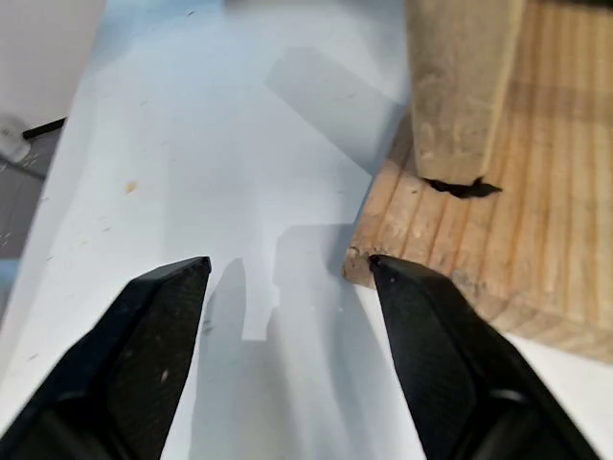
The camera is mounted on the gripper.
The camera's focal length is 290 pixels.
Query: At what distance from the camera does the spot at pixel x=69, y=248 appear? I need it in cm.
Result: 14.9 cm
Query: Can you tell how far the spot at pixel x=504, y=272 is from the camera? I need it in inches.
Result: 3.6 in
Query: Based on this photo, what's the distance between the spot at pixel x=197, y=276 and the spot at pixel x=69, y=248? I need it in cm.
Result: 10.3 cm
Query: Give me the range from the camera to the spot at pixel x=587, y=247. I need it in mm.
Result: 91 mm
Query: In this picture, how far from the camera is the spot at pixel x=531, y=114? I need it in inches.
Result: 4.7 in
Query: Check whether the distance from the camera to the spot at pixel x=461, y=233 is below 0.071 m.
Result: no
